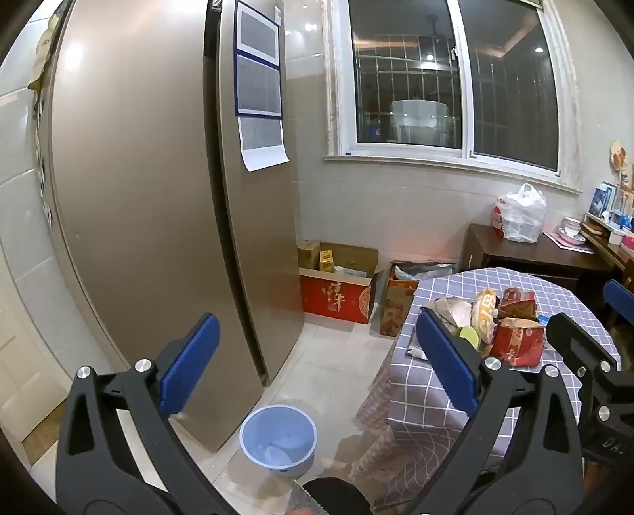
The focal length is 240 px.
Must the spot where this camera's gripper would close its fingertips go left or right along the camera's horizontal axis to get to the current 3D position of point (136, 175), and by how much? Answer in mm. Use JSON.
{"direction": "left", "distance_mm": 374}

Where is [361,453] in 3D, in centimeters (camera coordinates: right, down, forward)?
(16.7, 81.8, 68.8)

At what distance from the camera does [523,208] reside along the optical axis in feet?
2.742

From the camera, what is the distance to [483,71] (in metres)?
0.882

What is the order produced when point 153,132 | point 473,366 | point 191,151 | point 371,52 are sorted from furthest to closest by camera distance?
point 371,52
point 191,151
point 153,132
point 473,366

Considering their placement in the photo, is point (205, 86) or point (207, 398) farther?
point (207, 398)

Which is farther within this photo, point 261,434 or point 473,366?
point 261,434

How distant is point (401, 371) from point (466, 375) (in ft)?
1.092

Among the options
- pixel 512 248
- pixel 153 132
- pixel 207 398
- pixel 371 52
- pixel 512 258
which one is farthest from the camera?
pixel 371 52

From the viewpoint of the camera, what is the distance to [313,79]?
1.179 metres

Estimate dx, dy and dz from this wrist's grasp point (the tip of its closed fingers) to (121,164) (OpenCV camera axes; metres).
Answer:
(-0.388, -0.192, 0.211)

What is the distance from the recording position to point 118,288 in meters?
0.369

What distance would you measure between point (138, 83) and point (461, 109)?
1.497m

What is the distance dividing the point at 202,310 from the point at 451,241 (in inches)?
49.99

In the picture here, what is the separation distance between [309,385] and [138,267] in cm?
94.7

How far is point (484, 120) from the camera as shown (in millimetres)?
1015

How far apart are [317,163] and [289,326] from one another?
36.39 inches

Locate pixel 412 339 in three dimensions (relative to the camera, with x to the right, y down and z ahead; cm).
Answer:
(16.2, 16.5, 38.4)

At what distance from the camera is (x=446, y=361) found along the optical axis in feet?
0.267

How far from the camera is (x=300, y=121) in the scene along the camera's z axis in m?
1.316

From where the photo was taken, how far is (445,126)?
1.178 meters

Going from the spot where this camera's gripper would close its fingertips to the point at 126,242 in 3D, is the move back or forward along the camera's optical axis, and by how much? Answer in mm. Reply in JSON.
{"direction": "forward", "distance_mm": 254}

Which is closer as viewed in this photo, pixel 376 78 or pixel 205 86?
pixel 205 86

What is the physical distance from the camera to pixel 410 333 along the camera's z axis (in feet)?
1.342

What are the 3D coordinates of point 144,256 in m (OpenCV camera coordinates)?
(-0.378, 0.025, 0.429)

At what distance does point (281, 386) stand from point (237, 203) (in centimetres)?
87.4

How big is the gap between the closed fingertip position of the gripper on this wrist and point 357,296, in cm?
126.8
